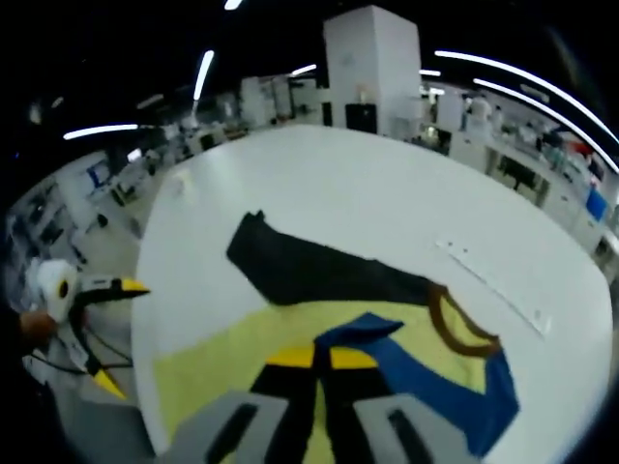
The surface at (454, 250) is at a depth of 32 cm.
The surface at (227, 377) and the surface at (318, 159) sit about 72 cm from each other.
The surface at (318, 159) is at a depth of 70 cm.
Of the surface at (177, 166) and the surface at (452, 217), the one sitting further away is the surface at (177, 166).
Taking depth into account, the surface at (452, 217) and the surface at (191, 210) are 71 cm apart.
